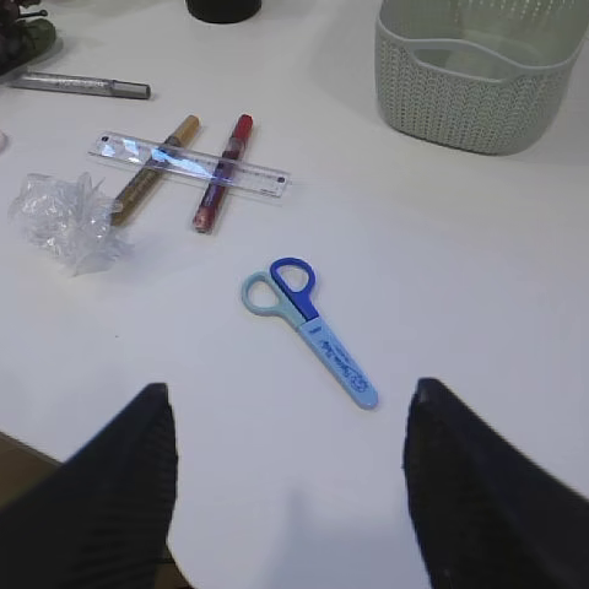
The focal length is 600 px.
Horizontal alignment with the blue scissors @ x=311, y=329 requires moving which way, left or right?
right
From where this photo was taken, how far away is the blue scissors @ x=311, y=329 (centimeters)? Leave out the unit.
38.5
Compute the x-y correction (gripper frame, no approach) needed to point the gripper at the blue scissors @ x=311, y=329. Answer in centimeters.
right 1.8, then down 12.0
